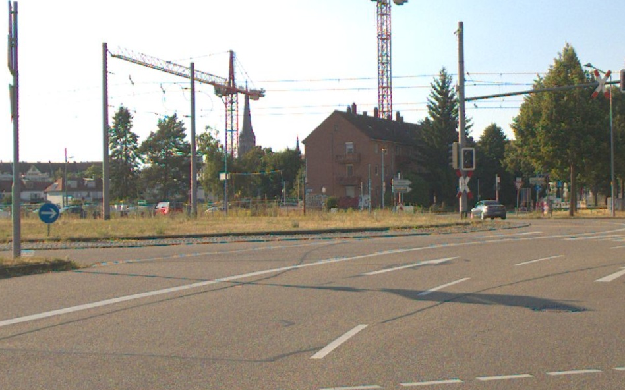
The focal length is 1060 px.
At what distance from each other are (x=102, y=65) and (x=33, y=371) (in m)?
45.6

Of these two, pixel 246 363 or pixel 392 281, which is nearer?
pixel 246 363

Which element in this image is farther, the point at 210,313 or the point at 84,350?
the point at 210,313

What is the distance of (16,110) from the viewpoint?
854 inches

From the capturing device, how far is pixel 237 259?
2369cm

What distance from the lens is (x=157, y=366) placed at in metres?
9.62

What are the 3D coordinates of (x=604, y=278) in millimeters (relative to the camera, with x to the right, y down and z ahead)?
(5087, 1385, 18293)

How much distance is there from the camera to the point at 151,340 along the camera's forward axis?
11.3m

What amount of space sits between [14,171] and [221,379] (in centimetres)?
1375

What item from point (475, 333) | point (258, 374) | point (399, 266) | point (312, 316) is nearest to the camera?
point (258, 374)

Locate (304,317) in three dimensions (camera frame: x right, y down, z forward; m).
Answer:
(-0.10, 1.47, 13.43)

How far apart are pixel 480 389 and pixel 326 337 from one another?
3.27 m

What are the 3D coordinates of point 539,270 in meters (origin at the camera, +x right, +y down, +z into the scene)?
(4.33, 1.37, 20.14)

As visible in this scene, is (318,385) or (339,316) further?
(339,316)

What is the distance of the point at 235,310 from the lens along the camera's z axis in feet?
46.7

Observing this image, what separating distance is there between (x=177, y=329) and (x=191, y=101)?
50252mm

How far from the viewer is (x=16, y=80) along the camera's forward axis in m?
21.7

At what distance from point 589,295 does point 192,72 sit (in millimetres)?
48069

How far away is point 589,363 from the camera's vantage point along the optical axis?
9.58m

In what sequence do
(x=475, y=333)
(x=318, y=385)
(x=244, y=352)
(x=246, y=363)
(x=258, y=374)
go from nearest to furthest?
(x=318, y=385) → (x=258, y=374) → (x=246, y=363) → (x=244, y=352) → (x=475, y=333)

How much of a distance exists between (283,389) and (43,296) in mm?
8345

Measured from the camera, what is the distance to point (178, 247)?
28.6 metres

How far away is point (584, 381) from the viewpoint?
28.9 feet
